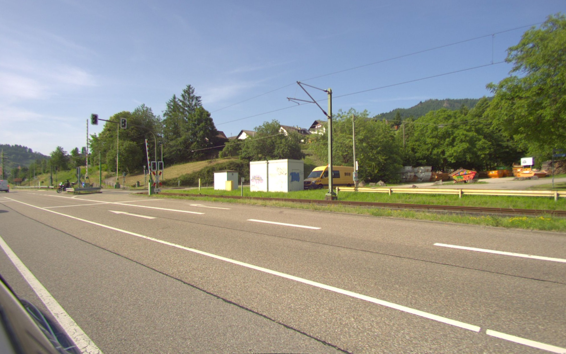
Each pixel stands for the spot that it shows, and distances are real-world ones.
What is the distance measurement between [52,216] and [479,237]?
53.4ft

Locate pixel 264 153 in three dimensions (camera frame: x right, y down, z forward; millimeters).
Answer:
(-3338, -5260, 71048)

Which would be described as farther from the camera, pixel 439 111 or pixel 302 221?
pixel 439 111

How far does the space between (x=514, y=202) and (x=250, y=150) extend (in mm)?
58542

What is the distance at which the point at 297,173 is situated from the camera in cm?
2781

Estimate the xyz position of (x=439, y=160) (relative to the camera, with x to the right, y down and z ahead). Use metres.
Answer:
(31.66, -2.87, 58.01)

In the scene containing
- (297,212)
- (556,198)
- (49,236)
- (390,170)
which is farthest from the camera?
(390,170)

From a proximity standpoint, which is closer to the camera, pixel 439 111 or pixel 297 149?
pixel 439 111

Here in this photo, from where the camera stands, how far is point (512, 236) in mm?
7216

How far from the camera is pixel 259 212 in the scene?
13.2 meters

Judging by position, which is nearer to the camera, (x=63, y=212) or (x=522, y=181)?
(x=63, y=212)

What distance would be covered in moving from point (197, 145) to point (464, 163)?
6261 cm

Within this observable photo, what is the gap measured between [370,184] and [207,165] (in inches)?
1588

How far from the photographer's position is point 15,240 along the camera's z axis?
25.8ft

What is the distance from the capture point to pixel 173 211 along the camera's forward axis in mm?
14587

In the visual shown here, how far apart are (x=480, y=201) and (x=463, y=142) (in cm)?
4805

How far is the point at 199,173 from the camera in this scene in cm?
6471

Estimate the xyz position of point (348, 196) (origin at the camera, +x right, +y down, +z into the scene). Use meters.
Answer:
(4.96, 1.44, 20.98)

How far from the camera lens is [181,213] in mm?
13418

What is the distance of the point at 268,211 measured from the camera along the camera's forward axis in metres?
13.2

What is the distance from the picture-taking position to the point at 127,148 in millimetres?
71260

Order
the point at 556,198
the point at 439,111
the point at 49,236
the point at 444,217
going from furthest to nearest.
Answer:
1. the point at 439,111
2. the point at 556,198
3. the point at 444,217
4. the point at 49,236

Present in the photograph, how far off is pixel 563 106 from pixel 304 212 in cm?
2107
